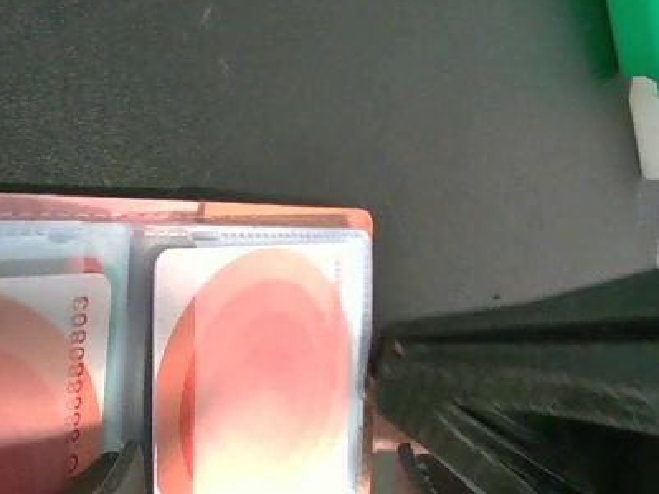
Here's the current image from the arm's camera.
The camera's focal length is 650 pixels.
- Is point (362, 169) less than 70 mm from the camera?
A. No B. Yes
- A
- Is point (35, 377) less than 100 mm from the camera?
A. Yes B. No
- A
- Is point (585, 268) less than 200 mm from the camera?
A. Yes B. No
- B
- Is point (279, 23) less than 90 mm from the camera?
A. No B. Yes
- A
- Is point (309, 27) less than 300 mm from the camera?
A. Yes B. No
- A
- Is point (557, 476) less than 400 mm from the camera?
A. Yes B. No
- A
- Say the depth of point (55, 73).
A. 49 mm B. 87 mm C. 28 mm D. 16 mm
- B
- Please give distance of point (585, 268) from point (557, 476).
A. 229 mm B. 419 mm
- A
